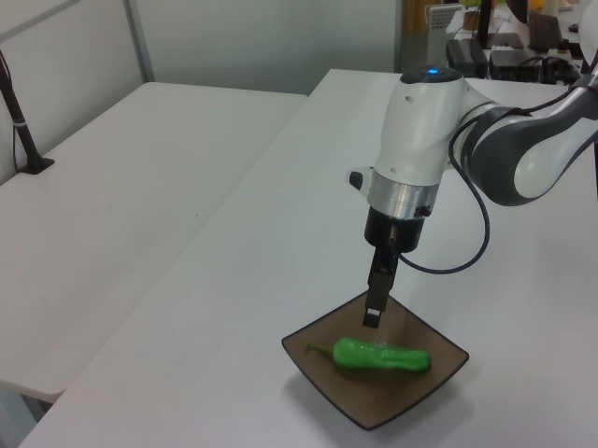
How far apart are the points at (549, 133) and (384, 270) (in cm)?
25.3
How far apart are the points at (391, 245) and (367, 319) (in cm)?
11.0
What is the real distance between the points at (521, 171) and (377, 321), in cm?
28.2
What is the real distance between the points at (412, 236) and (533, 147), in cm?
18.9
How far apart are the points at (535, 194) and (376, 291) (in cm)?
22.6
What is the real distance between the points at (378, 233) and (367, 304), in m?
0.094
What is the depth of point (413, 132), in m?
0.663
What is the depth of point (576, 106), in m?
0.630
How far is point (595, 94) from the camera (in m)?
0.631
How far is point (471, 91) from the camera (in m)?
0.684
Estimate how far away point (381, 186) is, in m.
0.711
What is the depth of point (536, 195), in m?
0.645
